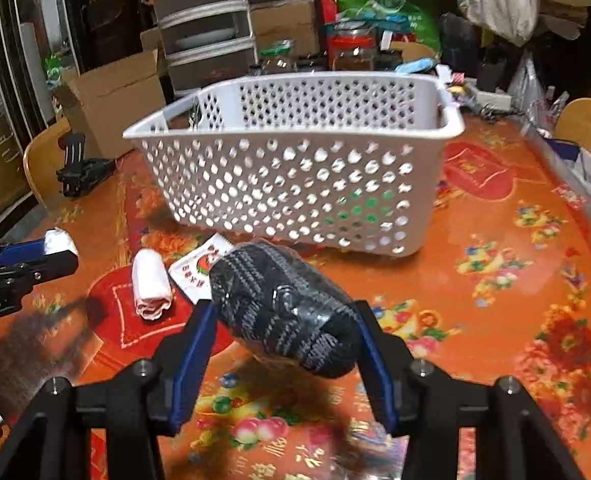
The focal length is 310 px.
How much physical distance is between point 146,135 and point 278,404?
0.244 metres

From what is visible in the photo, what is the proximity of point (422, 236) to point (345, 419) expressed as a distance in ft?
0.505

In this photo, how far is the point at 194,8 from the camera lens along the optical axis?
533mm

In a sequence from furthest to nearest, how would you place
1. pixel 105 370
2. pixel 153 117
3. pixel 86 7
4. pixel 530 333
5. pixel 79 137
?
pixel 86 7
pixel 79 137
pixel 153 117
pixel 105 370
pixel 530 333

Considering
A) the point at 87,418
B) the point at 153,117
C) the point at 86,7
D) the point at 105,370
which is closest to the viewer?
the point at 87,418

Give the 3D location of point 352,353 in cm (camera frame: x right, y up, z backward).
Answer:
(1.9, -3.8, -9.9)

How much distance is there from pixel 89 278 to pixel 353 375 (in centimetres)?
29.1

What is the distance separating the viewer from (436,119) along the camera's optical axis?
0.279 meters

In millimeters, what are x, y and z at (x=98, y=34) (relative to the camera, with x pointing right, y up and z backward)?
(-728, 762, -800)

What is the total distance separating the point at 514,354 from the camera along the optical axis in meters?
0.176

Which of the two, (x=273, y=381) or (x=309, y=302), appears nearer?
(x=309, y=302)

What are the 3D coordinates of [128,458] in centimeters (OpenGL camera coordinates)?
(-3.2, -4.3, -4.3)

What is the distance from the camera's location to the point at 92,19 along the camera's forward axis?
0.741 metres

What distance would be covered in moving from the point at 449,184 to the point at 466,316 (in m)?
0.196

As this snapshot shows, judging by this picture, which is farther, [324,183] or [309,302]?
[324,183]

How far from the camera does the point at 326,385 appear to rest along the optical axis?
0.190 metres

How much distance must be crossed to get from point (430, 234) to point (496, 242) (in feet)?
0.236

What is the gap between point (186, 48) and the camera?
63.0cm

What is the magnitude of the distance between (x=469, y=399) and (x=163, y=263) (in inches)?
10.60

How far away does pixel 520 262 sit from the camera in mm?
239

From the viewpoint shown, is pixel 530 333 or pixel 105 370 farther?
pixel 105 370

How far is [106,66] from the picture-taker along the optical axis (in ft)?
1.532

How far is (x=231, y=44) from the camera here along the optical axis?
0.619 m
